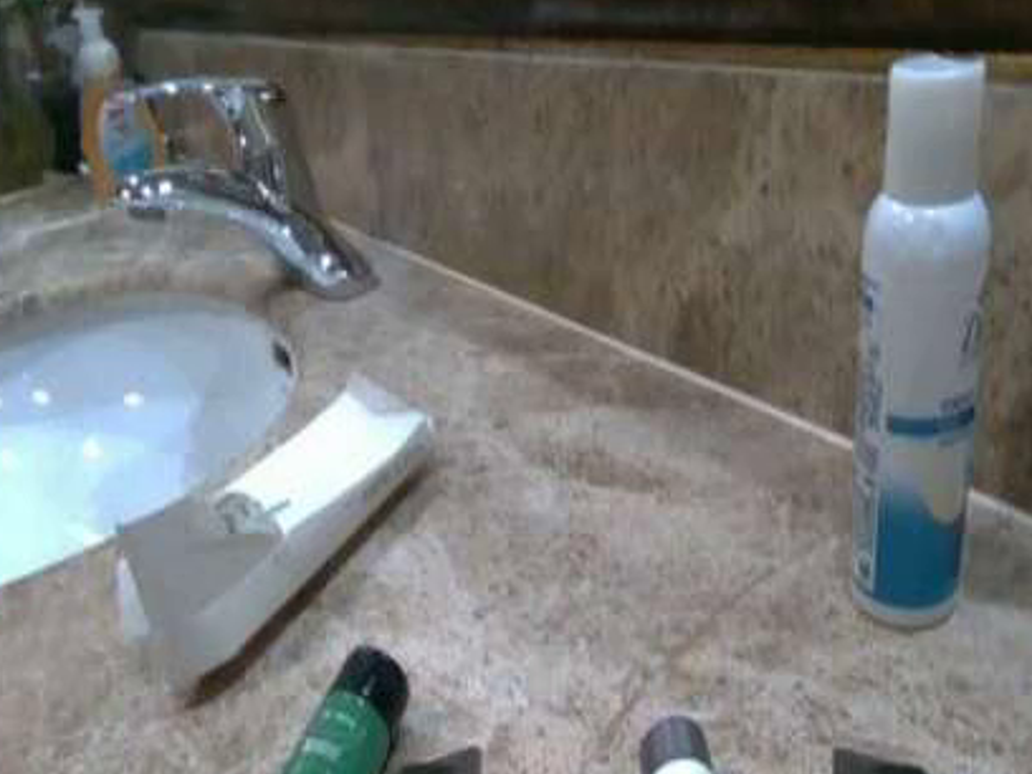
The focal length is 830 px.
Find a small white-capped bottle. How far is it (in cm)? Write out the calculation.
Location: (916, 342)
Edges: (857, 339), (979, 343)
Size in the image = √((979 - 857)² + (343 - 339)²) = 122 px
Real size ≈ 3.6 cm
Depth = focal length × real size / size in the image = 830 × 3.6 / 122 = 24.5 cm
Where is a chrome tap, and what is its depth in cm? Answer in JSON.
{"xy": [254, 183], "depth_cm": 62.4}
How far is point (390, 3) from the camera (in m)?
0.590
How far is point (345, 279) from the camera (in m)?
0.633
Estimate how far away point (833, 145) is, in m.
0.351
